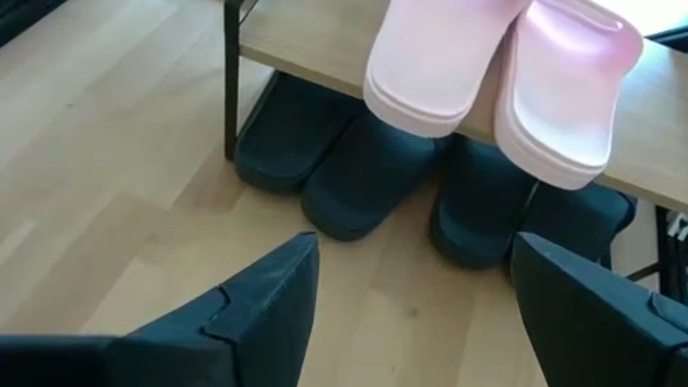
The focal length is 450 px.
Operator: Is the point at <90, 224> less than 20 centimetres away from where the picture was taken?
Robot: no
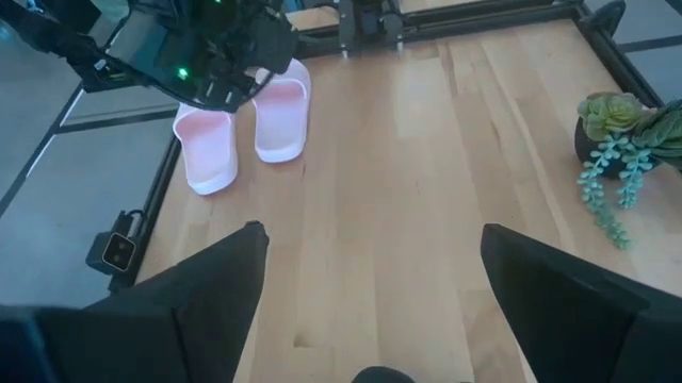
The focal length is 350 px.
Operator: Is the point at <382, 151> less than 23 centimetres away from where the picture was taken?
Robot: no
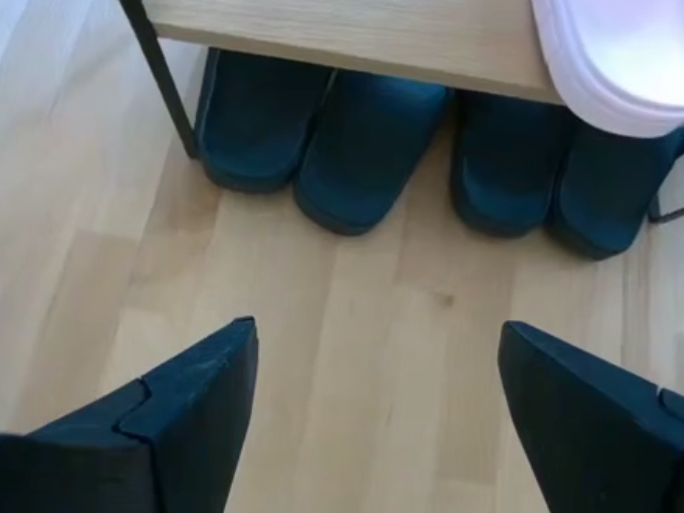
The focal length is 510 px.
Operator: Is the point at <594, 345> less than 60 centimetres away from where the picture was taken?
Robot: yes
